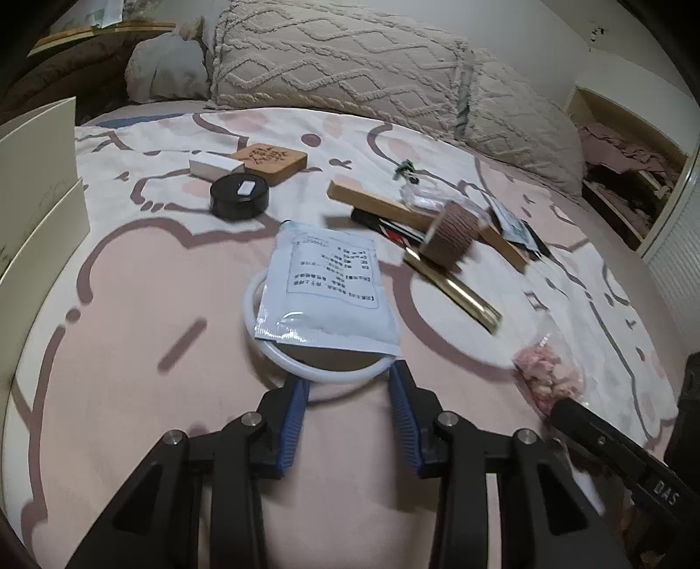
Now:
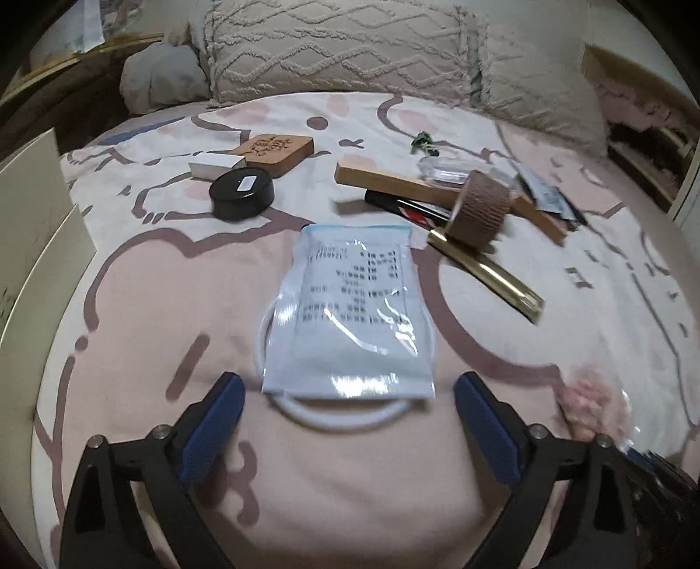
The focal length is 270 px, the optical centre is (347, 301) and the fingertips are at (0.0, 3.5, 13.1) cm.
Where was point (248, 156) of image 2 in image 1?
[247, 162]
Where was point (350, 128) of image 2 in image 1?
[341, 148]
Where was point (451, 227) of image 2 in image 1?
[425, 248]
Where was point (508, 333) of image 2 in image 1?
[468, 337]
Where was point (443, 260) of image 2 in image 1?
[416, 275]
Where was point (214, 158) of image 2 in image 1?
[214, 159]
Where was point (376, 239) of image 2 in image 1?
[351, 242]
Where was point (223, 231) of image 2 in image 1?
[220, 229]
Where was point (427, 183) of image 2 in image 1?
[407, 207]
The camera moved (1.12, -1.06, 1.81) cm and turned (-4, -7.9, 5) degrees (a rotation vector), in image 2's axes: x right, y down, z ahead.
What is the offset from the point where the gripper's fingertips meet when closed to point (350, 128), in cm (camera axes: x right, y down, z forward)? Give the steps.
Match in image 1: (341, 148)
Lens distortion: too large to triangulate
Depth ≈ 26.1 cm
Right of the camera ≈ 0.4 cm
Down from the camera ≈ -19.7 cm
From the fingertips = (right, down, depth) - fingertips = (0.4, -19.7, 26.1) - (0.0, 3.5, 13.1) = (0.4, -23.2, 13.0) cm
If I closed now, would that point be between the fingertips? no
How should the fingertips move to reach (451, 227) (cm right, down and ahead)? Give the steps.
Match in image 1: (425, 248)
Lens distortion: too large to triangulate
Depth ≈ 13.8 cm
Right of the camera ≈ 5.8 cm
Down from the camera ≈ -4.1 cm
From the fingertips = (right, down, depth) - fingertips = (5.8, -4.1, 13.8) - (0.0, 3.5, 13.1) = (5.8, -7.6, 0.7) cm
If I closed now, would that point be between the fingertips? no
